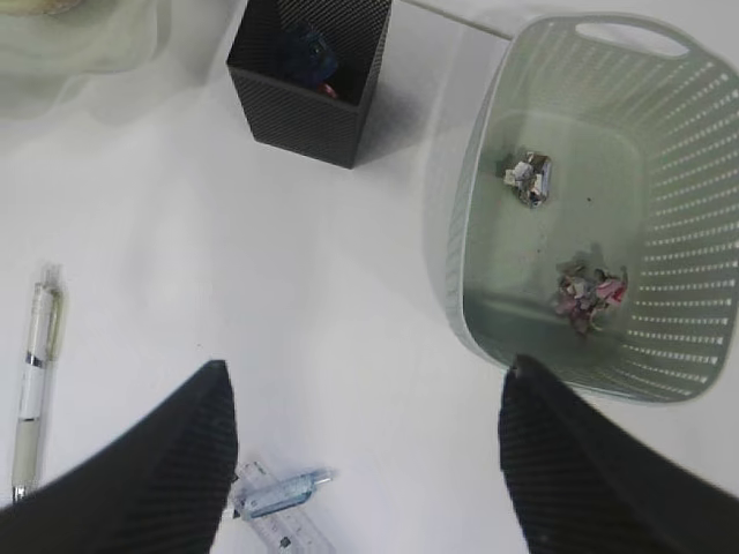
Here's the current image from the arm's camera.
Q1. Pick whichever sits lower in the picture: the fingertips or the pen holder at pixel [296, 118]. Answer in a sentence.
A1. In the picture, the fingertips appear lower than the pen holder at pixel [296, 118].

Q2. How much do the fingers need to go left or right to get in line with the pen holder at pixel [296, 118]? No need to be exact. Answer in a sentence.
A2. Compared with the fingertips, the pen holder sits off to the side by 36 mm to the left.

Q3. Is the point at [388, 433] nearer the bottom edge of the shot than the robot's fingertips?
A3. Yes.

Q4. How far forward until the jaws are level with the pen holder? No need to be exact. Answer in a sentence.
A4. Along the tool axis, the pen holder sits beyond the tool tip by 233 mm.

